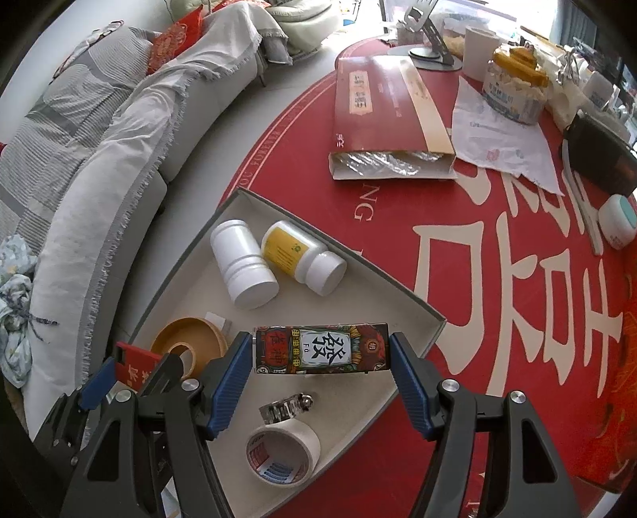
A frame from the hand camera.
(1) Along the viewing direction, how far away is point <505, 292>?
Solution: 6.4 inches.
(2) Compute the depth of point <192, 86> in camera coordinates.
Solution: 24.4 inches.
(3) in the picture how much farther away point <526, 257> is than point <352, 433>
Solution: 0.9 inches.
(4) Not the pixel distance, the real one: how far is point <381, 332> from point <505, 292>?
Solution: 5.3 inches.
